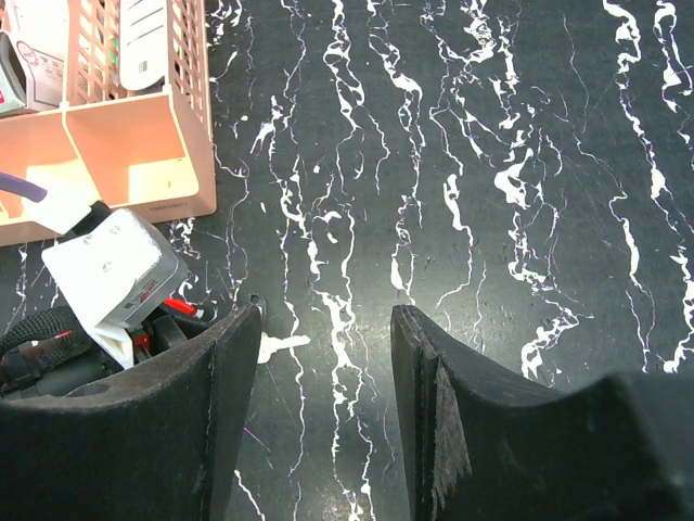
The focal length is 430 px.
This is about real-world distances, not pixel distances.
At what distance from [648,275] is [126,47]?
507 mm

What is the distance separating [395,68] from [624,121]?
215 mm

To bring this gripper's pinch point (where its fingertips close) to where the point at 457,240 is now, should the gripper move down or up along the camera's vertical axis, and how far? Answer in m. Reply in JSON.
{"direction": "up", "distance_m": 0.037}

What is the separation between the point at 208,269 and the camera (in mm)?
370

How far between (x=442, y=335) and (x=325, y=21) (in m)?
0.421

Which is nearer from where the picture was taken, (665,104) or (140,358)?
(140,358)

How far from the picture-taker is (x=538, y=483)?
0.050 meters

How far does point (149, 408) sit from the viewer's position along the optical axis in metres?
0.062

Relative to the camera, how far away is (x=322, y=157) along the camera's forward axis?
1.284 feet

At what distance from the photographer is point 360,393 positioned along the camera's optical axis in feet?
1.104

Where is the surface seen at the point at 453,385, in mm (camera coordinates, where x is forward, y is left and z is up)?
(76, -19, -22)

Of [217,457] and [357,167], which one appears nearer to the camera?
[217,457]

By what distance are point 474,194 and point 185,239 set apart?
0.258m

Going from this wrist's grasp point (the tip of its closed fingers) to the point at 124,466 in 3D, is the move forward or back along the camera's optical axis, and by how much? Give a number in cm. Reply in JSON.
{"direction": "back", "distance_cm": 9.2}

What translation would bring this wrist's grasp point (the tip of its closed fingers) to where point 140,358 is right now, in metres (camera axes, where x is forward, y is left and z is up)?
(0.066, 0.097, -0.031)

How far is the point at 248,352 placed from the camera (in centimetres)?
12.9

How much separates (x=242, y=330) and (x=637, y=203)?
1.236 feet

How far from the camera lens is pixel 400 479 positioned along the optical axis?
1.046ft

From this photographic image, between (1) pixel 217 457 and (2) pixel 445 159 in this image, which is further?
(2) pixel 445 159

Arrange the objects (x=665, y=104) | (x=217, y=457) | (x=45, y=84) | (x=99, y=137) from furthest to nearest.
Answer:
(x=665, y=104) > (x=99, y=137) > (x=45, y=84) > (x=217, y=457)

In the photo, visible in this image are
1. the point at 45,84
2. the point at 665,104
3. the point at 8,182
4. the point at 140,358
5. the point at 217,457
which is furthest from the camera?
the point at 665,104

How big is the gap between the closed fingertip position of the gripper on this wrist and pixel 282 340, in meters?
0.211

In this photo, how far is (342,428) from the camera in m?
0.331

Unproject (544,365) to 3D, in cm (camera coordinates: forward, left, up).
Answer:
(33.4, -15.5, -7.9)

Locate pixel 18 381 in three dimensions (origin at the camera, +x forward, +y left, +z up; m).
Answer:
(0.206, 0.161, -0.057)

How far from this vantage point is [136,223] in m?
0.192

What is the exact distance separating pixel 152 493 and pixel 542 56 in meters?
0.466
